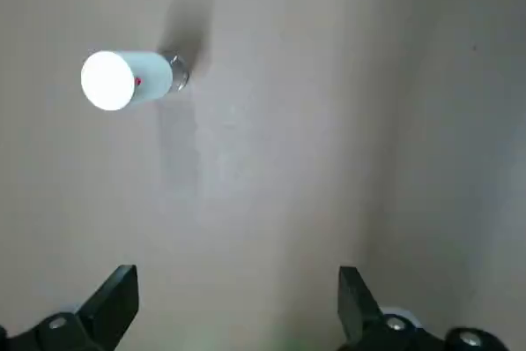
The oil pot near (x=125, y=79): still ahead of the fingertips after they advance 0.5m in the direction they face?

No.

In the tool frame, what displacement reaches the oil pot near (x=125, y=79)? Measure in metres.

Left: 0.13m, up: 0.11m, forward: 0.21m.

